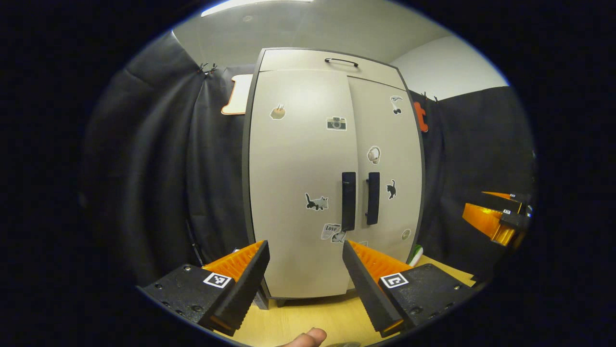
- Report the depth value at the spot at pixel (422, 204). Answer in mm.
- Roughly 401 mm
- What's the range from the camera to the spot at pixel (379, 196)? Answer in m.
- Roughly 0.373 m
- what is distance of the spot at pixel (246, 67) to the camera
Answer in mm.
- Roughly 627 mm
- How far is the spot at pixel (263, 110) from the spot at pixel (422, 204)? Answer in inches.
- Roughly 22.5 in
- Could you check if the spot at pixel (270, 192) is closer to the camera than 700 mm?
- Yes
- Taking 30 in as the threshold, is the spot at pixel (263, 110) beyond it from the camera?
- No
